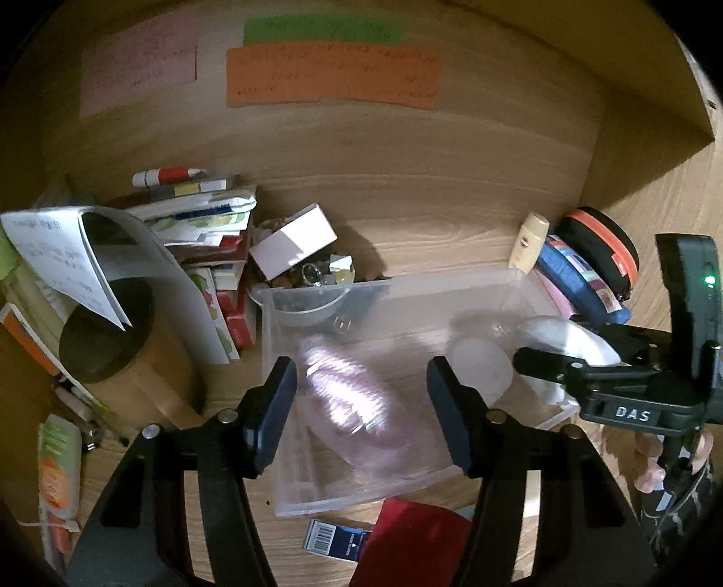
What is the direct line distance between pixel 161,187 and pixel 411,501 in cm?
33.1 cm.
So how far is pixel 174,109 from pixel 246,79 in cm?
7.6 cm.
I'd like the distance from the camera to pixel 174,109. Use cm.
17.5 cm.
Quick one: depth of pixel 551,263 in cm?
33.2 cm.
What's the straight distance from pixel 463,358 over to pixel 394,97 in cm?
26.0 cm.
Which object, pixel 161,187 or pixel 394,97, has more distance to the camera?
Pixel 394,97.
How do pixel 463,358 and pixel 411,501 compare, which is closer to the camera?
Pixel 411,501.
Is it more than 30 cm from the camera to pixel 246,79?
No.
